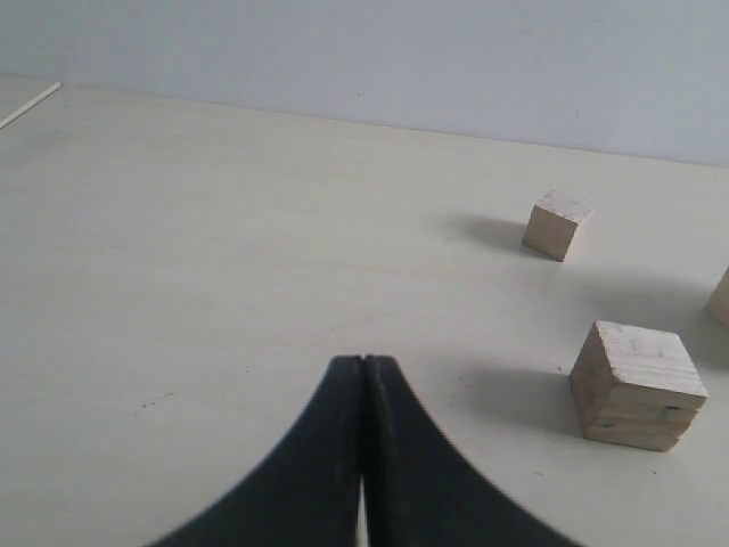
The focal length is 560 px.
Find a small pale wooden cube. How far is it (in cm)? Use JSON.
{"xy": [558, 217], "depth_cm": 46.0}
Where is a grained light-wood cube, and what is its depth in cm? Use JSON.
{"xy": [639, 392], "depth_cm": 30.4}
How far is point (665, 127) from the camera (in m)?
0.652
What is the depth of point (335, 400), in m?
0.095
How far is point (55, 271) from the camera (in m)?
0.402
